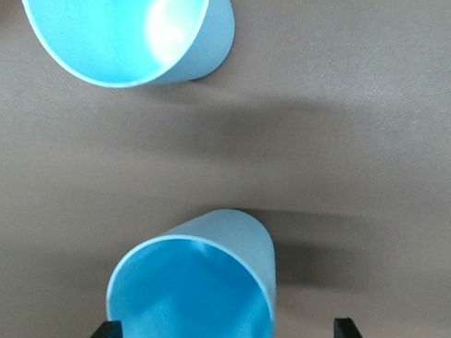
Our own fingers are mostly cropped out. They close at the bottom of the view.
L/R of the cup near (192, 291) w.r.t. gripper: Left
gripper approach distance the cup near (192, 291): 52 mm
